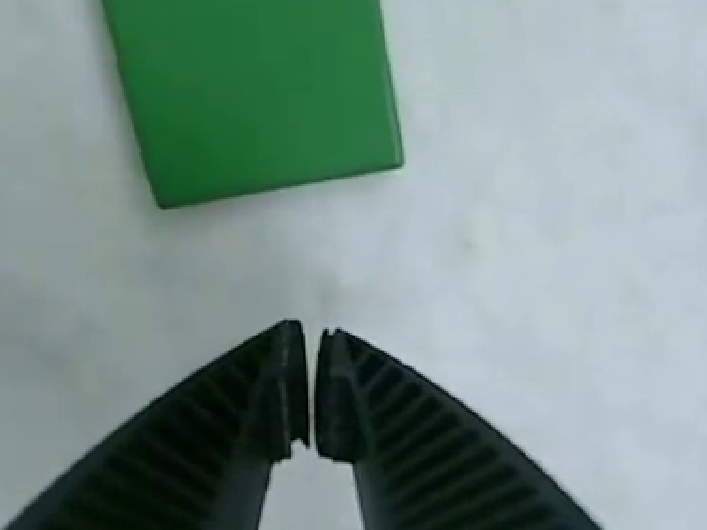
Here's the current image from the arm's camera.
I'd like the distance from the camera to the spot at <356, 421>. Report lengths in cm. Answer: 10.9 centimetres.
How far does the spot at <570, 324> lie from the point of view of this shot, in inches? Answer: 5.3 inches.
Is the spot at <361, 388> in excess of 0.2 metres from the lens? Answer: No.
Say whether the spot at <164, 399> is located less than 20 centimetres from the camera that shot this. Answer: Yes.
